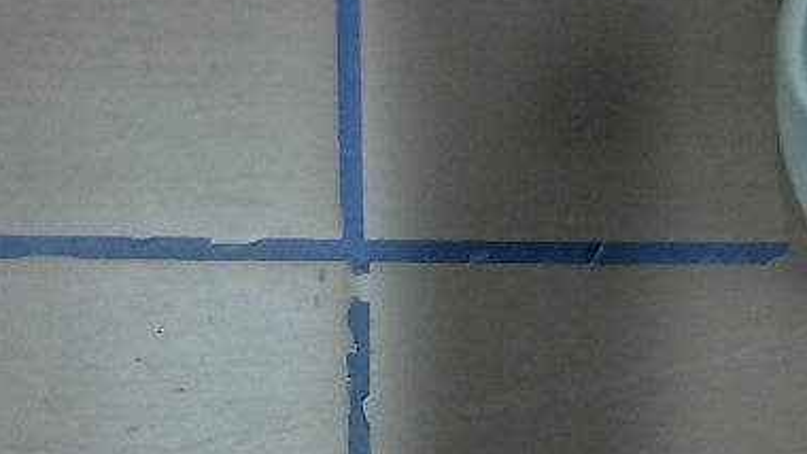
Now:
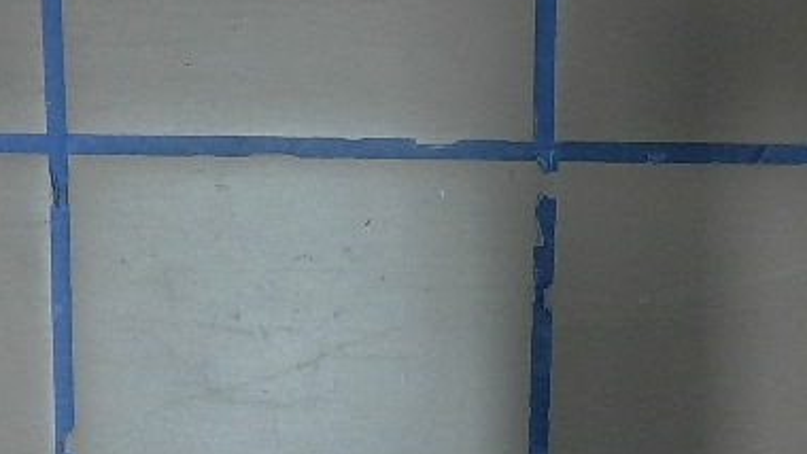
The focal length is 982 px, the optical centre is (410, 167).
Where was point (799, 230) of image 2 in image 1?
[638, 334]
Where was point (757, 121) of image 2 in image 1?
[589, 217]
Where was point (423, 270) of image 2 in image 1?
[225, 381]
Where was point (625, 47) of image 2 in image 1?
[442, 136]
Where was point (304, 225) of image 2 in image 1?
[90, 334]
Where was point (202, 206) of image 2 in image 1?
out of view
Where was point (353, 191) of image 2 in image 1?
[143, 296]
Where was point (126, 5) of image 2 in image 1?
out of view
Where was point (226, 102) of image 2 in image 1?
out of view
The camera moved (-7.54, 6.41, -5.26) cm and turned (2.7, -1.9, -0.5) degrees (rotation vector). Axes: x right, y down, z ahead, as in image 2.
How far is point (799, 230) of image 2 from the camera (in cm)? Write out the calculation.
In image 1: (638, 334)
Lens distortion: small
Corrected for the turn = (638, 334) rotated by (-2.7, 1.9, 0.5) degrees = (673, 386)
Disparity in y = 386 - 230 = 156 px
Pixels from centre = 386 - 167 = 219 px
Depth = (focal length * move down - pixels from centre * move ahead) / disparity = (982 * 6.41 - 219 * (-5.26)) / 156 = (6294.62 - (-1151.94)) / 156 = 7446.56 / 156 = 47.7 cm
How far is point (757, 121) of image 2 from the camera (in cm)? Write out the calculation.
In image 1: (589, 217)
Lens distortion: small
Corrected for the turn = (589, 217) rotated by (-2.7, 1.9, 0.5) degrees = (623, 266)
Disparity in y = 266 - 121 = 145 px
Pixels from centre = 266 - 167 = 99 px
Depth = (focal length * move down - pixels from centre * move ahead) / disparity = (982 * 6.41 - 99 * (-5.26)) / 145 = (6294.62 - (-520.74)) / 145 = 6815.36 / 145 = 47.0 cm
